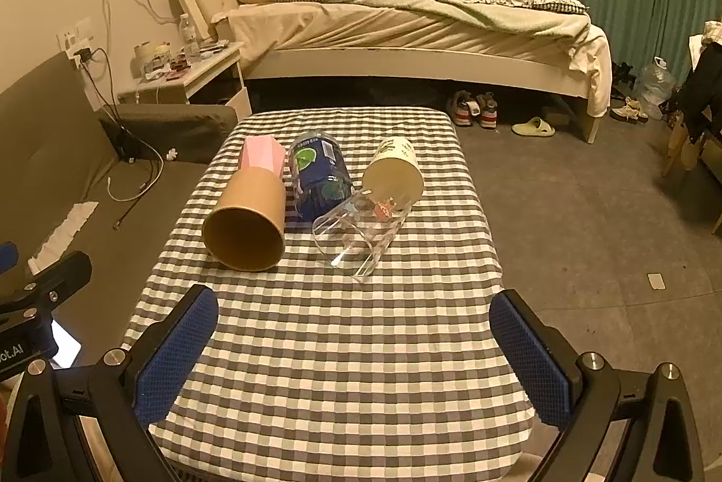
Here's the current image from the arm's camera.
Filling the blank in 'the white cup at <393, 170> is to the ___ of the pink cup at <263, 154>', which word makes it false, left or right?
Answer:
left
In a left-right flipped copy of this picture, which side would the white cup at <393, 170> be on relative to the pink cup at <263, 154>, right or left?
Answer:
left
